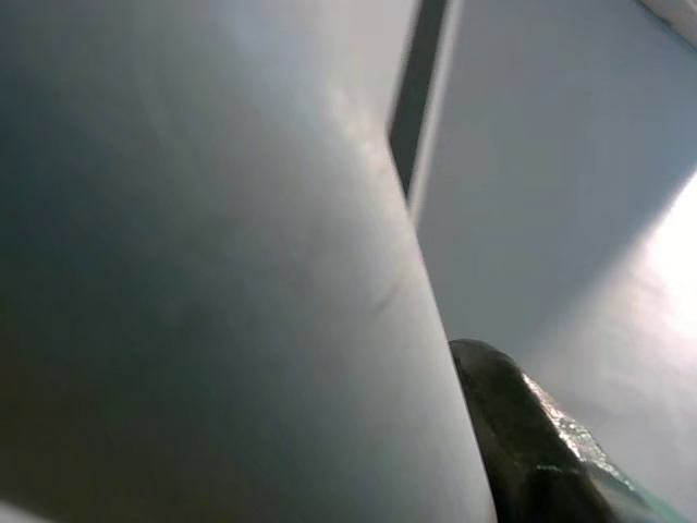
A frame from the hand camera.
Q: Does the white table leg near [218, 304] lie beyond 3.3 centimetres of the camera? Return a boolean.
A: True
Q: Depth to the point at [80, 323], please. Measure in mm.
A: 64 millimetres
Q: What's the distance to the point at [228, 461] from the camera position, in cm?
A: 8.1 centimetres
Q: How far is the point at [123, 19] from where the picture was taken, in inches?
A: 3.6 inches
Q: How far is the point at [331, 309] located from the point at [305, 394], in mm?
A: 22 millimetres
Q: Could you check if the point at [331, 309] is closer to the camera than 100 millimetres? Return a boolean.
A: True
